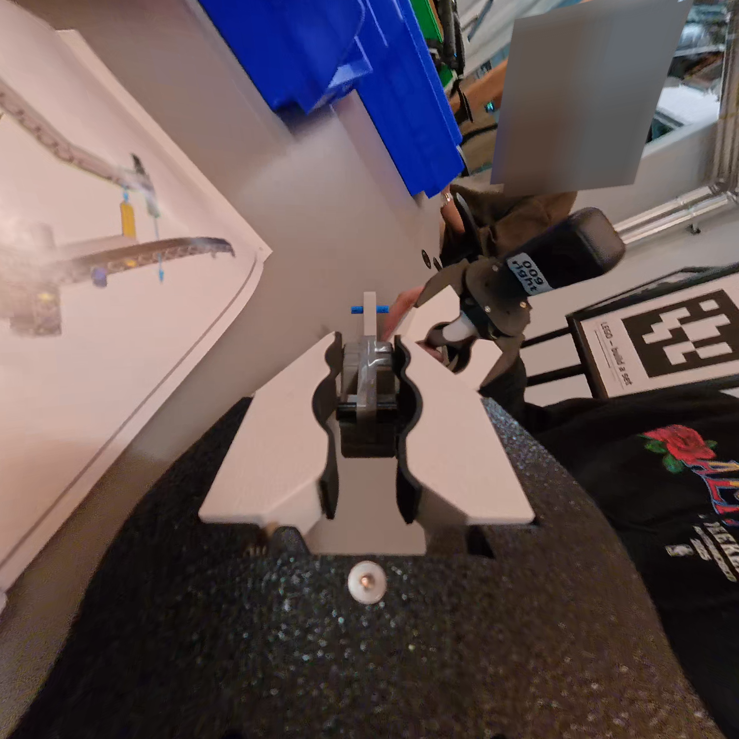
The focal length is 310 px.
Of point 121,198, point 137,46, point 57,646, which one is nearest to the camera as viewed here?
point 57,646

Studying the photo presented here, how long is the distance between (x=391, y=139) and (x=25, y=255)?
58.0 centimetres

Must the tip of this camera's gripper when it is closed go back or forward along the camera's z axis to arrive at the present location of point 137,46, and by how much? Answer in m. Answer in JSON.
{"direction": "forward", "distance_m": 0.024}

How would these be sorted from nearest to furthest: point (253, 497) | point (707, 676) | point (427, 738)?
1. point (427, 738)
2. point (253, 497)
3. point (707, 676)

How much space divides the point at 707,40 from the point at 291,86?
186.32 inches

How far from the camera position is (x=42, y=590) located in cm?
9.5

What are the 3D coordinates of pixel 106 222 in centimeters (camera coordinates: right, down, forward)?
(-9.2, -5.2, 10.9)

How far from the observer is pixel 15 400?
0.304 ft

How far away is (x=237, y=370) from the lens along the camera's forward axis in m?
0.171

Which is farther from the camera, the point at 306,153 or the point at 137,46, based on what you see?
the point at 306,153

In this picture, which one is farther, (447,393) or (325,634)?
(447,393)

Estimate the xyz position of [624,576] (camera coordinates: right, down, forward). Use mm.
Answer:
(45, 36, 55)

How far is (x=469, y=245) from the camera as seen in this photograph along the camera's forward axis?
1052 millimetres

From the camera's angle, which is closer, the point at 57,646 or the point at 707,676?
the point at 57,646

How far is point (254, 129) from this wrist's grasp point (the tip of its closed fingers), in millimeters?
215

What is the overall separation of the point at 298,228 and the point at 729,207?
429.9 centimetres

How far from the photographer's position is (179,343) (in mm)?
124

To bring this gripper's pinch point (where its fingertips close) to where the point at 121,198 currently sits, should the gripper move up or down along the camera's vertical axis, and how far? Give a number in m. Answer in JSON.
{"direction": "up", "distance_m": 0.049}

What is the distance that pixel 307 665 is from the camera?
0.136 ft

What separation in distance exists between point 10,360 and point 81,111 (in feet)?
0.310

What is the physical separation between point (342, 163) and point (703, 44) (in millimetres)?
4664

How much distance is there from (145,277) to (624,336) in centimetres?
79.5

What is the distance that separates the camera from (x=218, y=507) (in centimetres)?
6.5

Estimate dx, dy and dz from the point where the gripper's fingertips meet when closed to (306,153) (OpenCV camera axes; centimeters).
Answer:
(-6.0, -19.4, 14.6)

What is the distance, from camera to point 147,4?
19.0 cm

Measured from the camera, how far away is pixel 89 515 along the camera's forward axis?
0.108 metres

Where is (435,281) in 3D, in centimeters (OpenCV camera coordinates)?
(5.3, -7.0, 24.7)
